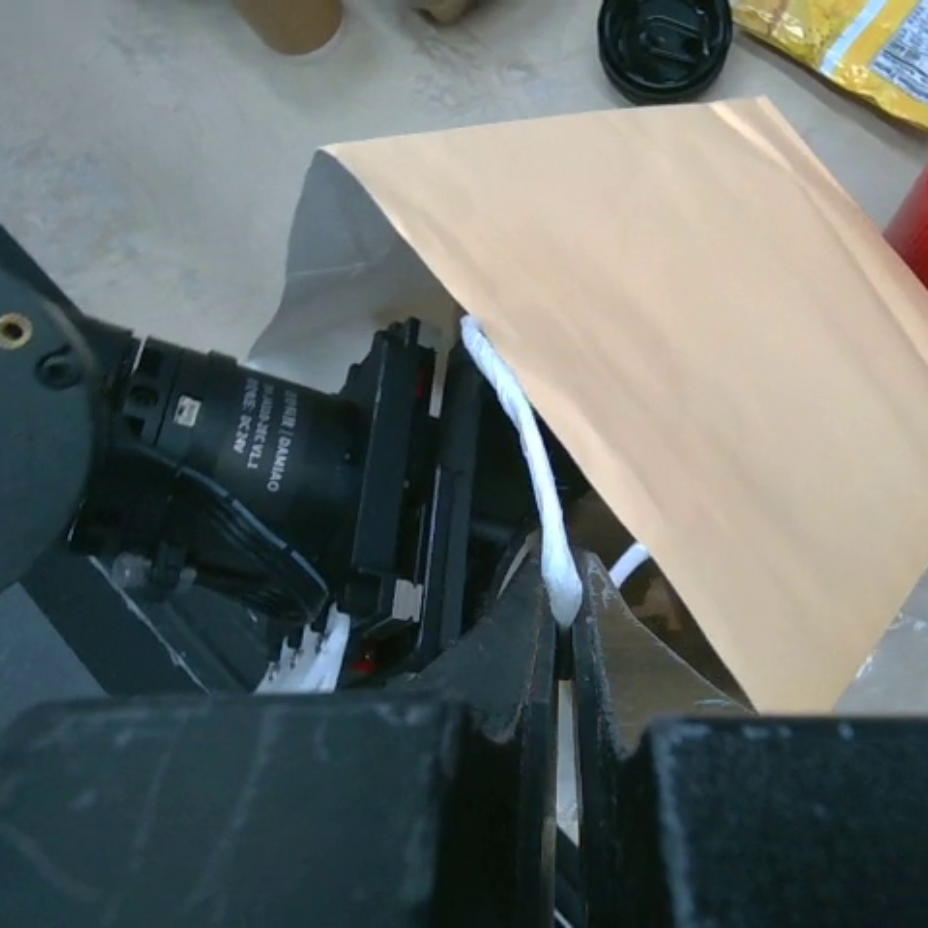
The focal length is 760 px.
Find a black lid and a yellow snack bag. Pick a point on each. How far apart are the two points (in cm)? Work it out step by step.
Black lid: at (664, 49), depth ≈ 51.3 cm
Yellow snack bag: at (870, 47), depth ≈ 49.4 cm
Difference in the image plane ≈ 13.4 cm
Depth difference = 51.3 - 49.4 = 1.9 cm
Total distance = √(difference in the image plane² + depth difference²) = √(13.4² + 1.9²) = 13.5 cm
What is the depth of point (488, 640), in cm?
9.7
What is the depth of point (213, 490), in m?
0.176
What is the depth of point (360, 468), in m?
0.191
